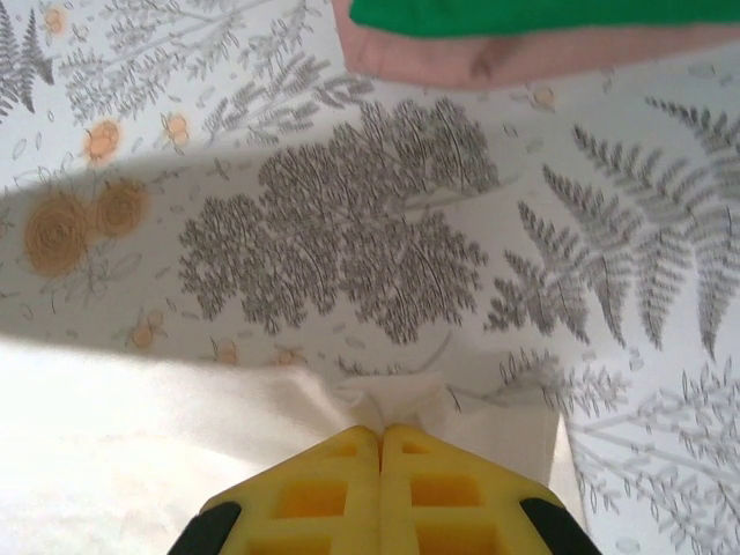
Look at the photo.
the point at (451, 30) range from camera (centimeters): 15.6
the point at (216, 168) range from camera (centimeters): 21.9
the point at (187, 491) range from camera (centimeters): 20.4
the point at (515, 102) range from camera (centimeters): 18.9
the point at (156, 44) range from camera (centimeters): 23.3
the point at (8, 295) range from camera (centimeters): 24.2
